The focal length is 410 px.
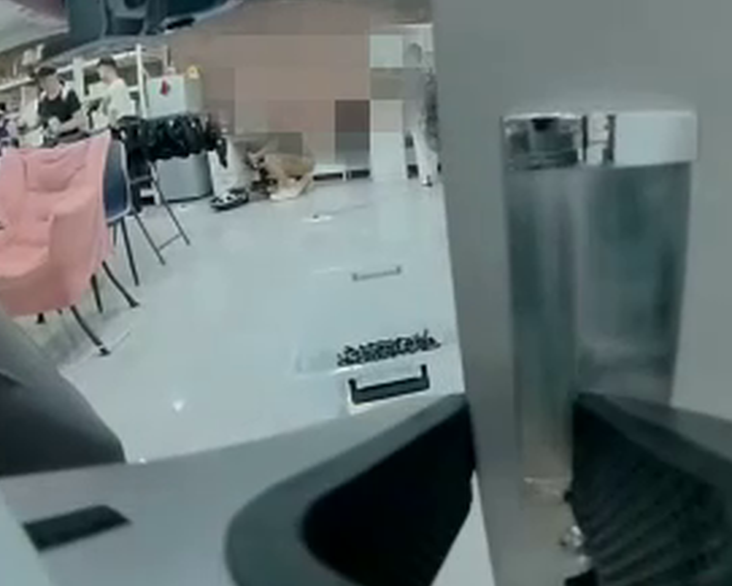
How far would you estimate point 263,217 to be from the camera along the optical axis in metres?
3.493

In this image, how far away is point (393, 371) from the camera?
97.4 cm

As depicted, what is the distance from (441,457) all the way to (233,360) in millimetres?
1623

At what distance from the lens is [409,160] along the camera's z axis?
4.367 metres

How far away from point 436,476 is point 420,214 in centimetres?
297.9

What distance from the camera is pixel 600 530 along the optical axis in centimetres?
8.9

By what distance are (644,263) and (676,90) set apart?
0.045m

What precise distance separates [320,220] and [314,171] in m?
1.252

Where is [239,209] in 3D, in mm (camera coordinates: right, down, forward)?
(-1183, -726, 3881)

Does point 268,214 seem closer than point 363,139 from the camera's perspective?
Yes

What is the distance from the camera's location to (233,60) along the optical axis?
4.203 m

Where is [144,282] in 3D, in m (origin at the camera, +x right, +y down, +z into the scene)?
(-1.292, -0.023, 2.468)

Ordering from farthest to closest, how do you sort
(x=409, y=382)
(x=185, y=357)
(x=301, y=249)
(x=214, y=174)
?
(x=214, y=174) > (x=301, y=249) > (x=185, y=357) > (x=409, y=382)

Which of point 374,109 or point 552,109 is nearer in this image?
point 552,109

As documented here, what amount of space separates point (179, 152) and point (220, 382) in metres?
1.728

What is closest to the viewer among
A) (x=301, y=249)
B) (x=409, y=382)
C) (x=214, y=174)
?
(x=409, y=382)

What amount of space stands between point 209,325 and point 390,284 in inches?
32.45

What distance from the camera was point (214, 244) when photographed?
297.1 cm

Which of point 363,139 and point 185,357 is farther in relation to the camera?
point 363,139

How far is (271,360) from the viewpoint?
1.579m

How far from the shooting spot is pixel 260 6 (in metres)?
4.025

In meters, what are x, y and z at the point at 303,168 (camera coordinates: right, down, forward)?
(-0.639, -1.173, 4.011)

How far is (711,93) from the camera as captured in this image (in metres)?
0.065
